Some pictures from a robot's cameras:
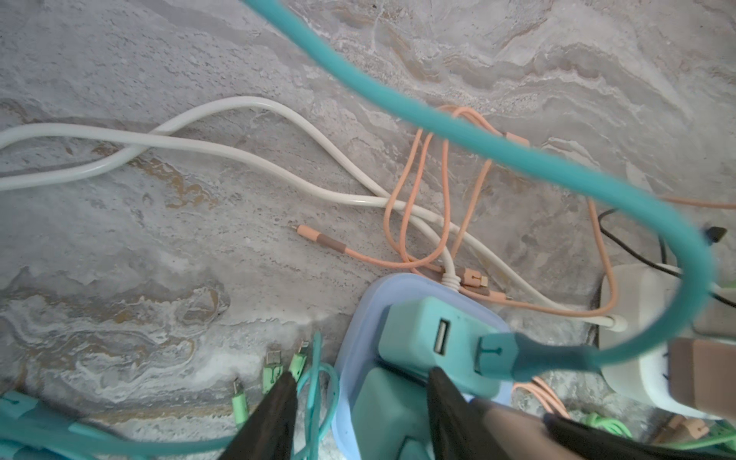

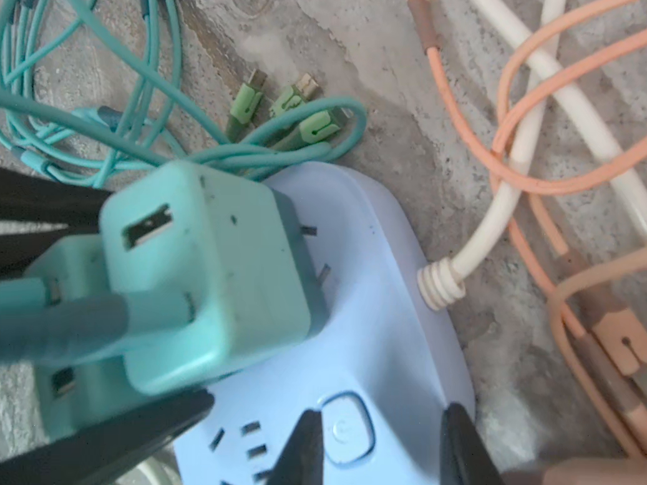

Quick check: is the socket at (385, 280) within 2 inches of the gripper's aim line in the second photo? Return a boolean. true
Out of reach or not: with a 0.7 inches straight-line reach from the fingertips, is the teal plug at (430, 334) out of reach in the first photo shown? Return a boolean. true
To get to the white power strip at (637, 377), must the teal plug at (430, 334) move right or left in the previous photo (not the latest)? right
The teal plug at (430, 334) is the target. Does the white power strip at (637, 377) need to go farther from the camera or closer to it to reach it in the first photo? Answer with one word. closer
